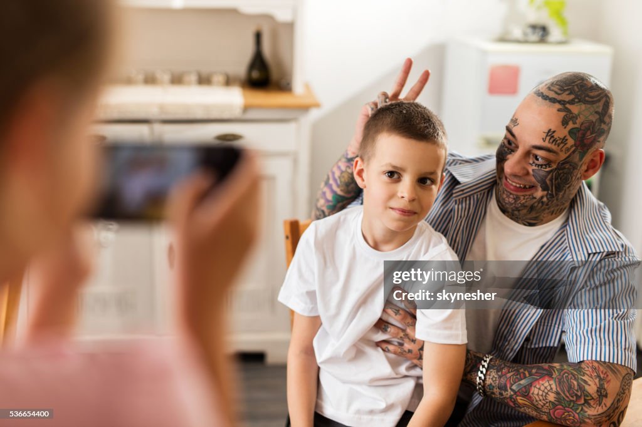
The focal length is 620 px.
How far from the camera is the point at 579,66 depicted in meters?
2.66

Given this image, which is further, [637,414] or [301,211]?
[301,211]

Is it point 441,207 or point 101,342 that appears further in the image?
point 441,207

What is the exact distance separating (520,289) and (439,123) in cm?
41

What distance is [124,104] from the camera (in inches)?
92.7

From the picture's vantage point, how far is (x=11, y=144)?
9.5 inches

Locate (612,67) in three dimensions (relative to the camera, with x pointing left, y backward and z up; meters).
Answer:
(-1.38, -2.95, 0.69)

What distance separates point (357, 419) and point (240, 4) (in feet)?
5.84

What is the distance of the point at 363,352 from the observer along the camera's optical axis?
1238 millimetres

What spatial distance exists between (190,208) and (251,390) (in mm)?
2371

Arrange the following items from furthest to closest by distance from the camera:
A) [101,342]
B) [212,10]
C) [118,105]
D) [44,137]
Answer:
[212,10]
[118,105]
[101,342]
[44,137]

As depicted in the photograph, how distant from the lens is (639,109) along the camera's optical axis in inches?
107

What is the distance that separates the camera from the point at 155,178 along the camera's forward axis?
0.28m

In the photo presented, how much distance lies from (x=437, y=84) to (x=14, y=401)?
2956 millimetres

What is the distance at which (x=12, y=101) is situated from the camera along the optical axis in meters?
0.24

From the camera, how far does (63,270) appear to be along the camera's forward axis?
0.32 m

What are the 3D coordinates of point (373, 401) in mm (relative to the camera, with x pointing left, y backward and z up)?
(-102, -1205, -364)

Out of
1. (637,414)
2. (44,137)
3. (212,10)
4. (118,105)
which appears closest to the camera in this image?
(44,137)

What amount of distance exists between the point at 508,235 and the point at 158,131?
1461 millimetres

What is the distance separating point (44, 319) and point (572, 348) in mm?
1107

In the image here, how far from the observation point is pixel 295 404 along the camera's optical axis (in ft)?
4.10

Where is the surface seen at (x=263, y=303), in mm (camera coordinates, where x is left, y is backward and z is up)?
(245, -2666, -385)

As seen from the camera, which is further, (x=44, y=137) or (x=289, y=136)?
(x=289, y=136)
